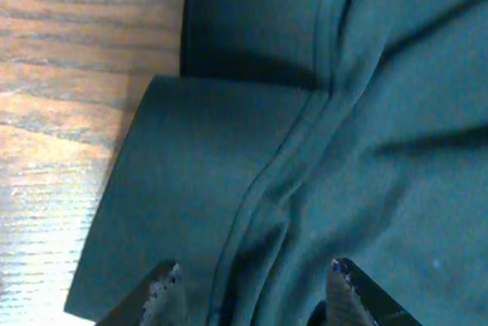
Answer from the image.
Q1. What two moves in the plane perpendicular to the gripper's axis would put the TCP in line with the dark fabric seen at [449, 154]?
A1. 0.103 m right, 0.032 m down

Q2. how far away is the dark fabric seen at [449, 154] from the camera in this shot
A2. 0.216 m

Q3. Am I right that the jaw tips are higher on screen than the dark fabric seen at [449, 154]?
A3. no

